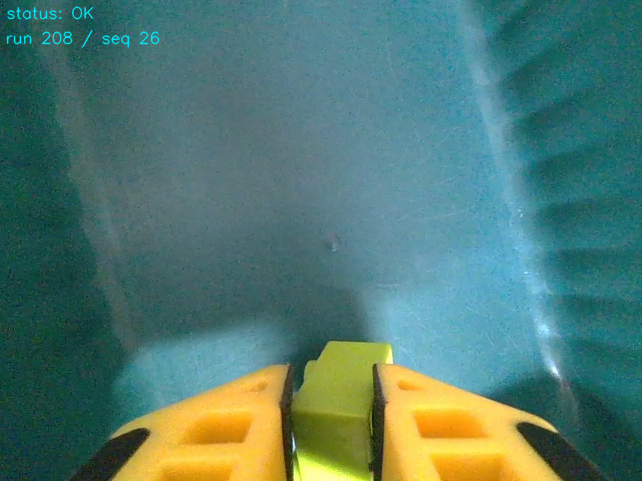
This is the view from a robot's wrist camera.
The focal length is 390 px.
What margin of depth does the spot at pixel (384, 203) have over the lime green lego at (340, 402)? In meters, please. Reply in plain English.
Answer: The spot at pixel (384, 203) is more remote from the camera than the lime green lego at (340, 402) by 0.041 metres.
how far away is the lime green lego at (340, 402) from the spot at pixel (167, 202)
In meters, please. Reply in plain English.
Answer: The straight-line distance between the spot at pixel (167, 202) and the lime green lego at (340, 402) is 0.074 metres.
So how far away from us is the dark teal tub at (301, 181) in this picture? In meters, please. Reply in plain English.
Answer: From the lens, the dark teal tub at (301, 181) is about 0.121 metres away.
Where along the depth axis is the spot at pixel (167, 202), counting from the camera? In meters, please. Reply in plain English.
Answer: The z-distance from the camera to the spot at pixel (167, 202) is 0.114 metres.
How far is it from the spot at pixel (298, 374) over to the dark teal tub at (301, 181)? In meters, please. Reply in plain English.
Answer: The direct distance between the spot at pixel (298, 374) and the dark teal tub at (301, 181) works out to 0.060 metres.
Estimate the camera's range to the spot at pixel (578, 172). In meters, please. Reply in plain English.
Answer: The photo places the spot at pixel (578, 172) at a depth of 0.113 metres.
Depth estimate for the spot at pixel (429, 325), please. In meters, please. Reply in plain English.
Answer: The depth at the spot at pixel (429, 325) is 0.127 metres.
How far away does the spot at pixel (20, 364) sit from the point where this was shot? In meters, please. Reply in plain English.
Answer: The z-distance from the camera to the spot at pixel (20, 364) is 0.078 metres.
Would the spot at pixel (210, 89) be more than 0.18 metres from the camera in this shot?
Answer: Nope.
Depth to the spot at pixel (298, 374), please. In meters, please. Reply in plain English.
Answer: From the lens, the spot at pixel (298, 374) is about 0.120 metres away.
